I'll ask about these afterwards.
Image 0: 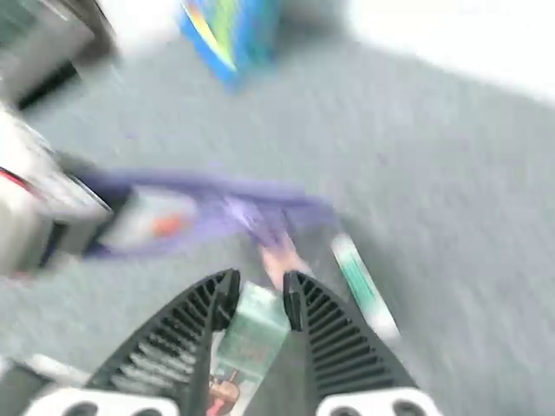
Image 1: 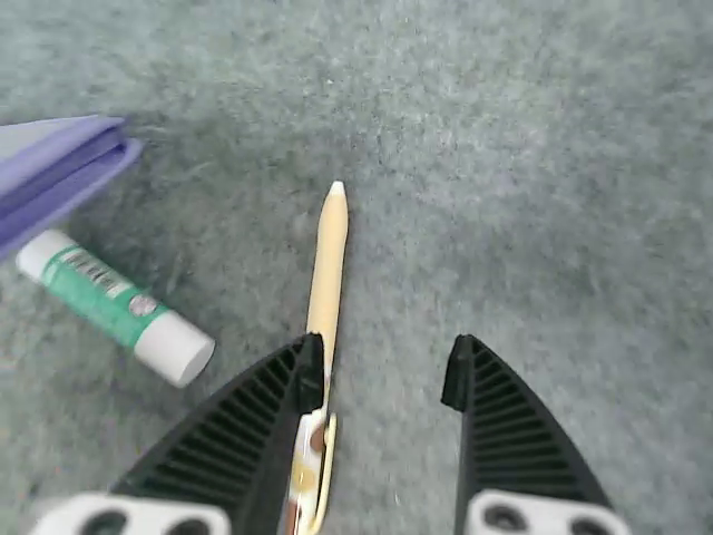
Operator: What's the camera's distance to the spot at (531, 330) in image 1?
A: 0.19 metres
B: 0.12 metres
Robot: A: 0.19 metres
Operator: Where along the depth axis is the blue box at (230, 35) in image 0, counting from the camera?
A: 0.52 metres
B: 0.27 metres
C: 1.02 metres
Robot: A: 0.52 metres
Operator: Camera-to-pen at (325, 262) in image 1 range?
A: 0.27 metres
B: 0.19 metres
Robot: B: 0.19 metres
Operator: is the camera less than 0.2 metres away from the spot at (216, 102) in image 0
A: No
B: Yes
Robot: A: No
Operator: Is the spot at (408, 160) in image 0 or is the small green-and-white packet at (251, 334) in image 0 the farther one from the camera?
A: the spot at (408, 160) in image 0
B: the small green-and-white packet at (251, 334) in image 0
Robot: A: the spot at (408, 160) in image 0
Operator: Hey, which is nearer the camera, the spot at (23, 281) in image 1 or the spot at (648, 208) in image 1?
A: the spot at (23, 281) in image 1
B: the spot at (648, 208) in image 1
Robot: B: the spot at (648, 208) in image 1
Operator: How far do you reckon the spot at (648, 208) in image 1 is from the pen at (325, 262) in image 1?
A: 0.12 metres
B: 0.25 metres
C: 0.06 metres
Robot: A: 0.12 metres
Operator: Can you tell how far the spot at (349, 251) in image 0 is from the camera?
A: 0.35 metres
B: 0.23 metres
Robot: A: 0.35 metres
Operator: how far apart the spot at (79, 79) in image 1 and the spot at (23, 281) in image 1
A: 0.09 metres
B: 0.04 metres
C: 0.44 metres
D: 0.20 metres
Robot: A: 0.09 metres
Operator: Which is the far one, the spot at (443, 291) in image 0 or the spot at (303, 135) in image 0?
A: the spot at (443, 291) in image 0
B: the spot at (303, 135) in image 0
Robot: B: the spot at (303, 135) in image 0
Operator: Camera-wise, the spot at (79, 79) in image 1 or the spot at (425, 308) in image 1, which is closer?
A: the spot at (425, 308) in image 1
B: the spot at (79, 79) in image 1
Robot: A: the spot at (425, 308) in image 1
